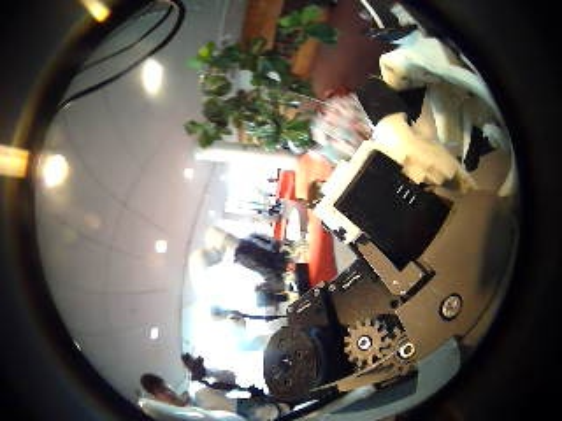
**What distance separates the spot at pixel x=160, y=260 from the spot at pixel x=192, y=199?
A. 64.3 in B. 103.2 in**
A.

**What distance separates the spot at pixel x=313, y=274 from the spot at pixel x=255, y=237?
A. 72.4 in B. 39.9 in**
B.

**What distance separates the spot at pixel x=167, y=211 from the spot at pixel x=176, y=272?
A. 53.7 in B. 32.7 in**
A.

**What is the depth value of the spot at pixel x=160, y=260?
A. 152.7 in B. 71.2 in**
B.

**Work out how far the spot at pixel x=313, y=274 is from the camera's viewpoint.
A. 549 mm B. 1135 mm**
B.

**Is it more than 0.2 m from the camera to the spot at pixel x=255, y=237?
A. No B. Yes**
B.

